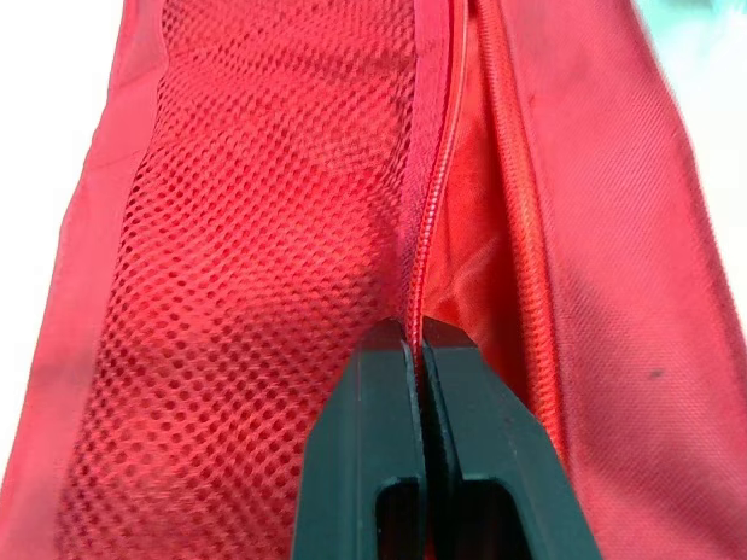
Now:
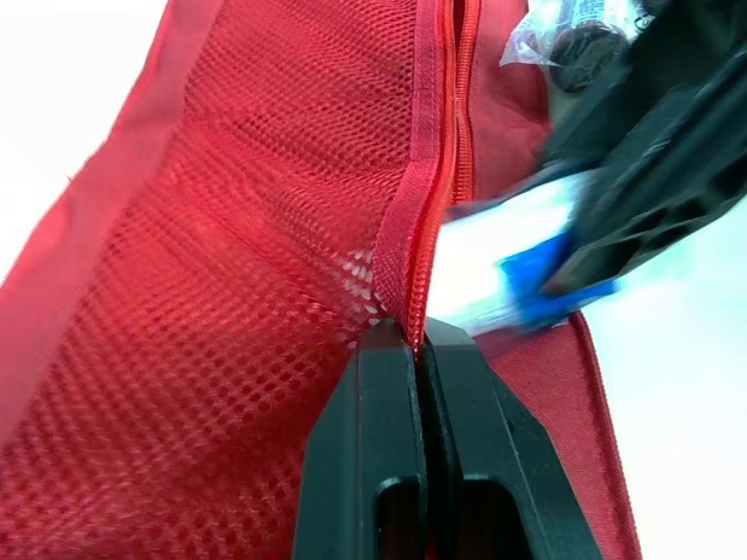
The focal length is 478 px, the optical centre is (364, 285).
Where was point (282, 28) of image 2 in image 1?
out of view
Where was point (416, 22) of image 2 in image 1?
out of view
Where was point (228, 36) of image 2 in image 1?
out of view
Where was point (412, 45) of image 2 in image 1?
out of view
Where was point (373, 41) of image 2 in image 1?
out of view
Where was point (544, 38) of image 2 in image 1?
out of view
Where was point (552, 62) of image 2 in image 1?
out of view
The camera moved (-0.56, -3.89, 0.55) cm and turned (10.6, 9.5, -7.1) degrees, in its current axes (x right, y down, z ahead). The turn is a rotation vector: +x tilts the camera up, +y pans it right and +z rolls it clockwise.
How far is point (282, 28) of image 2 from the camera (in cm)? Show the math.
In image 1: out of view, so can't triangulate
Depth by eye ≈ 16.6 cm
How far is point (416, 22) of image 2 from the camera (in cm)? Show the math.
In image 1: out of view, so can't triangulate
Depth by eye ≈ 16.1 cm
